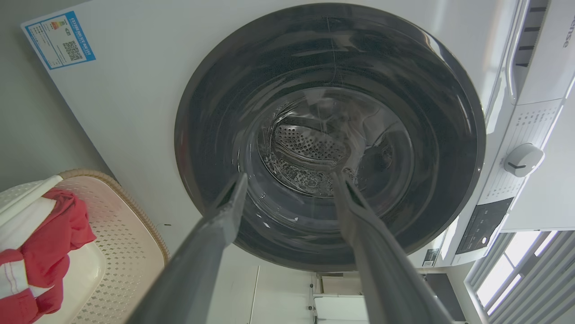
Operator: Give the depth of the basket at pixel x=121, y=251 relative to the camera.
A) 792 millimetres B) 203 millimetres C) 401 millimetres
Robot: C)
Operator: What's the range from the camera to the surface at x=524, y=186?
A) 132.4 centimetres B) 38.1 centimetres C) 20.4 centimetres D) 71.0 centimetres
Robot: B)
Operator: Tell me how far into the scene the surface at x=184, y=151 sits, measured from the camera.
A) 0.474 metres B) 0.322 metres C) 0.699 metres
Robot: B)
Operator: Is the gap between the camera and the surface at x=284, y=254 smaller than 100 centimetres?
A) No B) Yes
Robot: B)
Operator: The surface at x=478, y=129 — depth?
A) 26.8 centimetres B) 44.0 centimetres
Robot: A)
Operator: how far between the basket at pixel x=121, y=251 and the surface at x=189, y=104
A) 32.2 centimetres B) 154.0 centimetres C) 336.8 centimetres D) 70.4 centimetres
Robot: A)
